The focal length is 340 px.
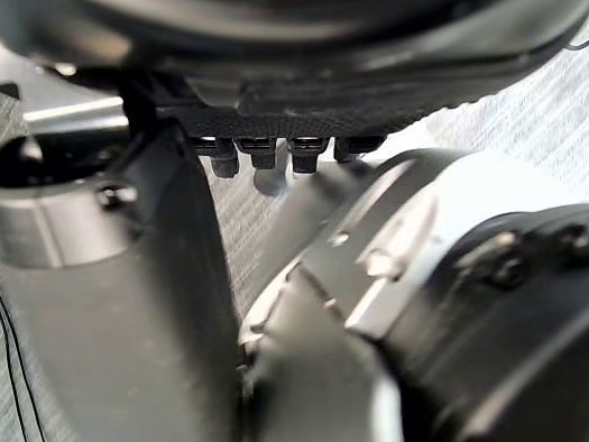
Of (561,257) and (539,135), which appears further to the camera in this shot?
(539,135)

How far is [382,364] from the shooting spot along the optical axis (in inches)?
2.56

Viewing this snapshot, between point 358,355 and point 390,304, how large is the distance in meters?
0.013

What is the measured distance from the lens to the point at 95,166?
0.162 feet

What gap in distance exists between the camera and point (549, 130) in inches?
22.99

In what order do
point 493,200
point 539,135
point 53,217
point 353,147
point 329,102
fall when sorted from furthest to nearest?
point 539,135, point 353,147, point 493,200, point 329,102, point 53,217

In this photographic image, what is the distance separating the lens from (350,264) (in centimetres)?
8.5

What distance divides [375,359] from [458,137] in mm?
601

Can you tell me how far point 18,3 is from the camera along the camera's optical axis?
0.039m

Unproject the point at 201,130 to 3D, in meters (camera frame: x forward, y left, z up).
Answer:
(0.085, 0.023, 0.022)

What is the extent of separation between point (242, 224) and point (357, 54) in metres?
0.578

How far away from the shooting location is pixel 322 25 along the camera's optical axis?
0.044m

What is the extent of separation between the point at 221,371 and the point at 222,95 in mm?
49

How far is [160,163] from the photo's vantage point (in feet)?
0.169

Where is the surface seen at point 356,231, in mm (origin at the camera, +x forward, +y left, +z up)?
(93, -17, -3)

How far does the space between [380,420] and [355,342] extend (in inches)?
0.63

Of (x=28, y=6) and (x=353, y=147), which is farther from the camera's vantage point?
(x=353, y=147)

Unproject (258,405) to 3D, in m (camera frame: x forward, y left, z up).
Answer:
(0.088, 0.010, -0.049)

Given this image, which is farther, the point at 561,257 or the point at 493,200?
the point at 493,200

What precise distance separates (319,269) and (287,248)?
52mm

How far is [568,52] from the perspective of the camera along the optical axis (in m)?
0.562

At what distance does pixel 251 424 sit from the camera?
0.086m

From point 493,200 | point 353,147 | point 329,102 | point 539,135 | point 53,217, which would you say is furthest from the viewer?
point 539,135
